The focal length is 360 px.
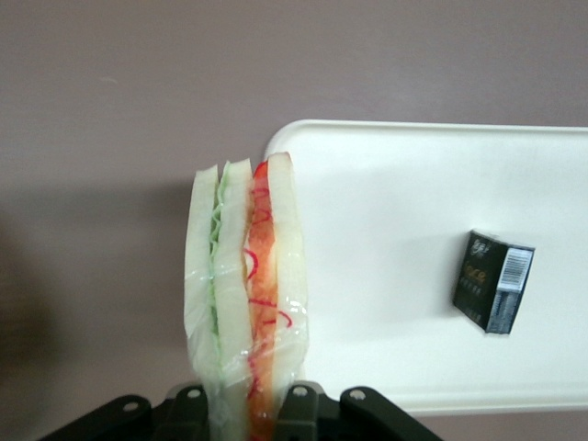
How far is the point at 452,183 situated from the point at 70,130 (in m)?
0.317

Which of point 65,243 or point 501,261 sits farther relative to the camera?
point 65,243

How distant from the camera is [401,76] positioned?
28.8cm

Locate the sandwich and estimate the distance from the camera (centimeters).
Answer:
(243, 277), 12.9 centimeters

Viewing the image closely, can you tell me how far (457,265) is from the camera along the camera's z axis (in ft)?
1.054

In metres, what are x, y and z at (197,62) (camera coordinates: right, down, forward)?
(-0.077, -0.127, 0.276)

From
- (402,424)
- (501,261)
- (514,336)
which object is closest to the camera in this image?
(402,424)

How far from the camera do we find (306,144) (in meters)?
0.293

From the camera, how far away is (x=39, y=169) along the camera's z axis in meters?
0.283

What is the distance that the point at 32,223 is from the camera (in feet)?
0.952

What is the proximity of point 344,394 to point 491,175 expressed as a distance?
0.269 m

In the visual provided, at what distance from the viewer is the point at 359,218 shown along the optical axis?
0.307m

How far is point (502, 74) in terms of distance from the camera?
29.3 centimetres

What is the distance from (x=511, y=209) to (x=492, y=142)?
63 millimetres

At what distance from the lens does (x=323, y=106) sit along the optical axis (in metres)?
0.289

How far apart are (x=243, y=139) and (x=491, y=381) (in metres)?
0.328

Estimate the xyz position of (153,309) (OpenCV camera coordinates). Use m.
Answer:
(-0.125, 0.074, 0.311)

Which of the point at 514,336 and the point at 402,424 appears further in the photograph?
the point at 514,336
